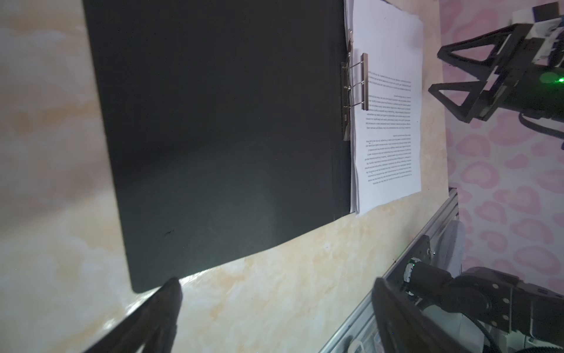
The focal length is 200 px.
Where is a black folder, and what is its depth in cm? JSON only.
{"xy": [218, 77], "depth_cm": 18.3}
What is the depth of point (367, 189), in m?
0.316
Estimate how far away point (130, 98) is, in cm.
15.0
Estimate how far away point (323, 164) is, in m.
0.263
